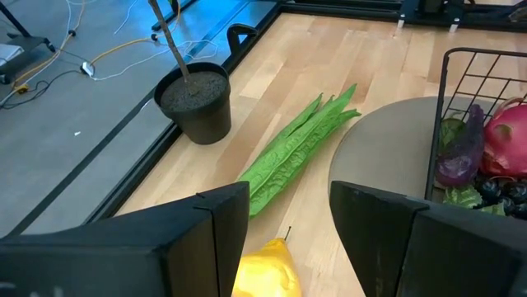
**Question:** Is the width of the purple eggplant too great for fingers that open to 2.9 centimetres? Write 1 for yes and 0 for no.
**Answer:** 1

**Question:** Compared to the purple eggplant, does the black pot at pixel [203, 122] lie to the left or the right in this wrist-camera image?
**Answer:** left

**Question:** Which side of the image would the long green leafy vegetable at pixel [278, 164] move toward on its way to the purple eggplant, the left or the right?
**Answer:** right

